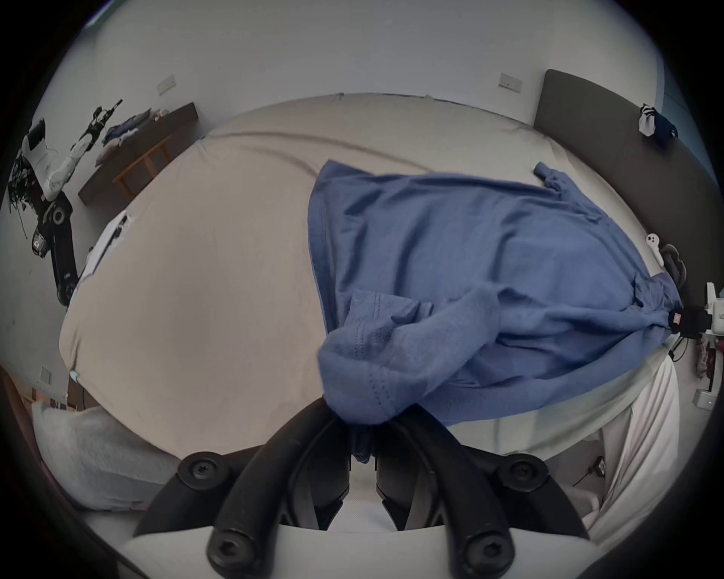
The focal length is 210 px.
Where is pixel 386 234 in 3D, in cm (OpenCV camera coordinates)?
(2.5, -5.7, 21.4)

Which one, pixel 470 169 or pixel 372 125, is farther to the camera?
pixel 372 125

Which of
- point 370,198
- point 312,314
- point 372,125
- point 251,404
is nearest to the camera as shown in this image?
point 251,404

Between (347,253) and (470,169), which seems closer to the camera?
(347,253)

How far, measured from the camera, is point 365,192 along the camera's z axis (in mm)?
246

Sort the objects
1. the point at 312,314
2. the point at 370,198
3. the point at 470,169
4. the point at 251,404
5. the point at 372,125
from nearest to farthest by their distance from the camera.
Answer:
the point at 251,404, the point at 312,314, the point at 370,198, the point at 470,169, the point at 372,125

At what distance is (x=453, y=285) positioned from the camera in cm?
17.4

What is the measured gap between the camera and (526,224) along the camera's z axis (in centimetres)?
21.1

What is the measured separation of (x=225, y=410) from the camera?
13.1cm

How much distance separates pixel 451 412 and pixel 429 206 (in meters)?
0.210

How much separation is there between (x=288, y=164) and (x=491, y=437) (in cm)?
46.6

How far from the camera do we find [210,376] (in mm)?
146

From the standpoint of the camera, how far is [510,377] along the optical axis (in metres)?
0.125

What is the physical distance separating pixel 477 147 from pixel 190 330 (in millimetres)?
634

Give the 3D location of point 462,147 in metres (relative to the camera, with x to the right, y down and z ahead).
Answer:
(0.227, -0.324, 0.385)

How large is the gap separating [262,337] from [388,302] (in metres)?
0.108

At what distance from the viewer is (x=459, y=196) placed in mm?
241

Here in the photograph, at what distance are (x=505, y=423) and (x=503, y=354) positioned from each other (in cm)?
5.7

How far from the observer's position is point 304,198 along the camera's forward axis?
0.268 m

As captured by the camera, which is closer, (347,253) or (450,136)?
(347,253)

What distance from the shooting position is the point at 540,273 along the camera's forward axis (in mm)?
174

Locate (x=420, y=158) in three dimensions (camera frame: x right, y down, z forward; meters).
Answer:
(0.105, -0.239, 0.333)

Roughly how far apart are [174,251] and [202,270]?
0.092 meters
